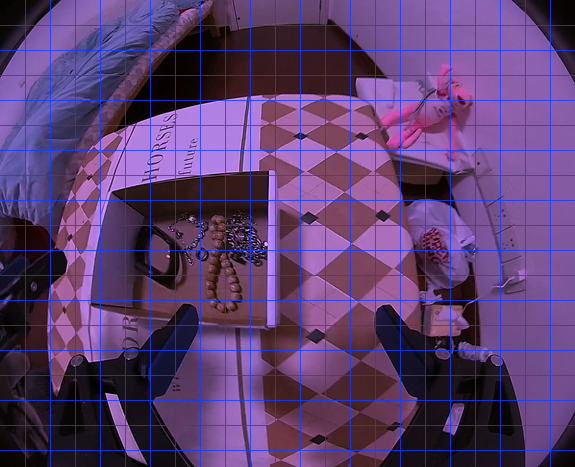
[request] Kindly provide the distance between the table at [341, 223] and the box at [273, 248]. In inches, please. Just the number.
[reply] 4.2
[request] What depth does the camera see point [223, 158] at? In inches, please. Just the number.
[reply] 10.3
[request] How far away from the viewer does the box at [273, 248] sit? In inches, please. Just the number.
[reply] 5.9
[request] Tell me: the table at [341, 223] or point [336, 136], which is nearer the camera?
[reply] table at [341, 223]
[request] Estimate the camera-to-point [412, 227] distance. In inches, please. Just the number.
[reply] 23.2
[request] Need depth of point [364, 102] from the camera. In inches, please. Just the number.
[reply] 11.5
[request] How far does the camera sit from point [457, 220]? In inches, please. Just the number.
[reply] 20.3
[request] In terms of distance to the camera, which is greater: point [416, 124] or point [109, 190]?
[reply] point [416, 124]
